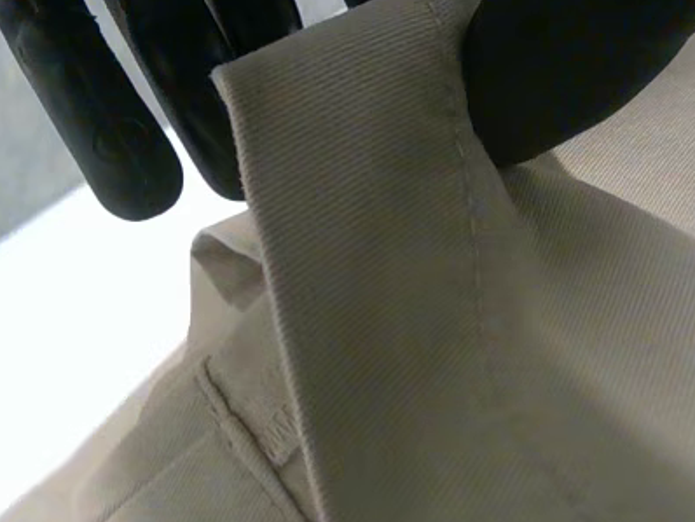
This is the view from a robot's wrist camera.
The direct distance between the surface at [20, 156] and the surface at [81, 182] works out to 0.072m.
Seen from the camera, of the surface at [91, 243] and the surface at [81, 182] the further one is the surface at [81, 182].
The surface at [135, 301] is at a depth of 0.506m.
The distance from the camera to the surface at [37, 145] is 0.736m.
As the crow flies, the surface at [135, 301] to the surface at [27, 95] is 0.352m.
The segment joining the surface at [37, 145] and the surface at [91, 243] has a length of 0.188m.
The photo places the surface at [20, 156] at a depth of 0.729m.
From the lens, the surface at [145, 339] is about 0.457m away.
